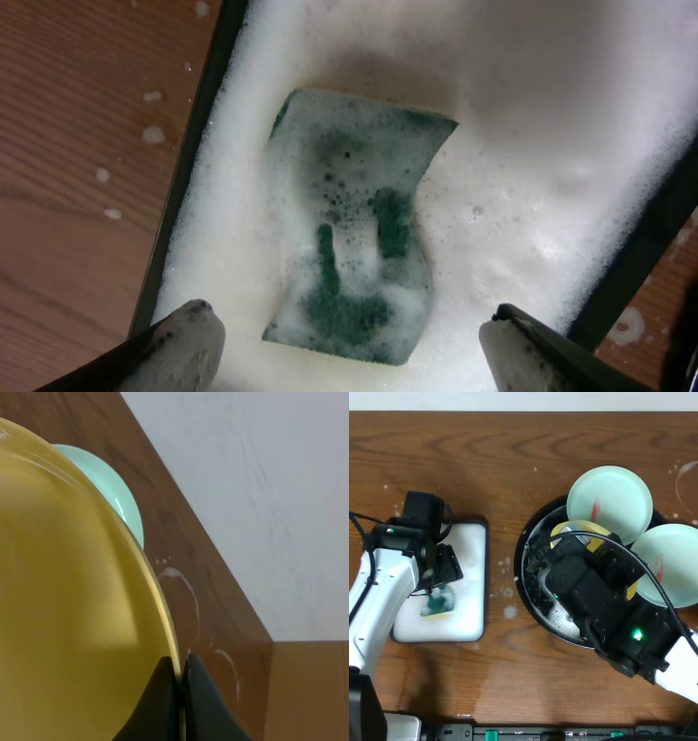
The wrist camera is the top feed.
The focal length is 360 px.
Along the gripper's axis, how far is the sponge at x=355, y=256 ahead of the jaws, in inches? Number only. 2.6
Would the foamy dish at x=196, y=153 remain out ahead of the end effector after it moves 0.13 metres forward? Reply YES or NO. NO
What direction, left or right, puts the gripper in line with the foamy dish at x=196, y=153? left
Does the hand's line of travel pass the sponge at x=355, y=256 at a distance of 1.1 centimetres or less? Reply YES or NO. NO
